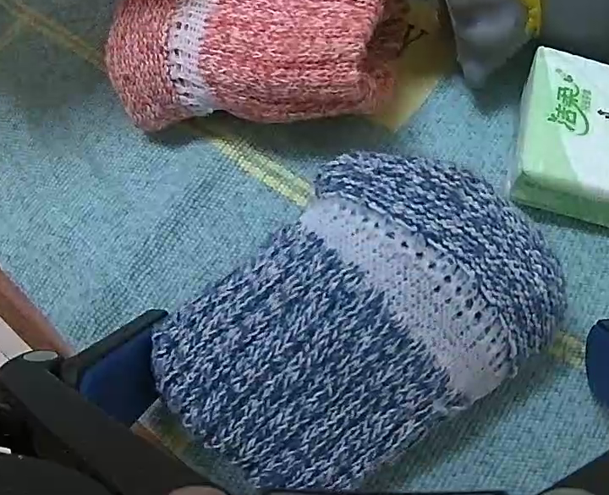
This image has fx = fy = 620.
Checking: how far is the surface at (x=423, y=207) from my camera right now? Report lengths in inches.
4.9 in
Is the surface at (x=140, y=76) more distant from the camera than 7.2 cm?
yes
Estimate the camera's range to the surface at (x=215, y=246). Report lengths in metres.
0.167 m
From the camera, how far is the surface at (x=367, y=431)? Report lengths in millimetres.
121 mm
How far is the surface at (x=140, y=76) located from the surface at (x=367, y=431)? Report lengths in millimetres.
108 mm
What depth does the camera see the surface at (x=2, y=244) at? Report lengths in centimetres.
17.4 cm
